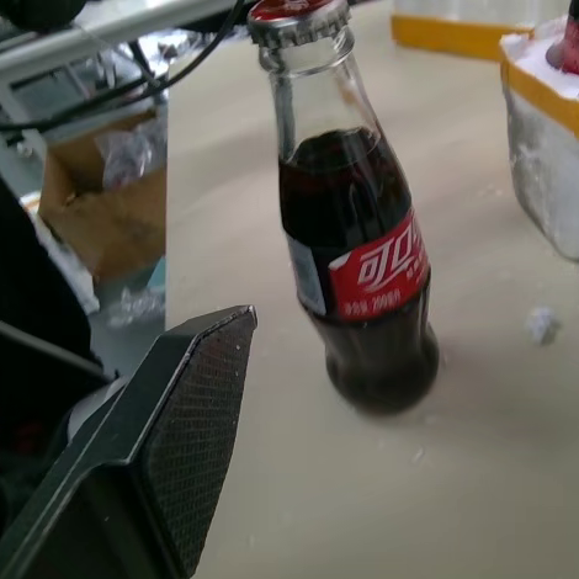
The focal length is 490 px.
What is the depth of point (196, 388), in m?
0.071
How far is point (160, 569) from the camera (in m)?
0.064
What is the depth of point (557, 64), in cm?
25.2
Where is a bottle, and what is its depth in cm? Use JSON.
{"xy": [348, 214], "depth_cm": 16.1}
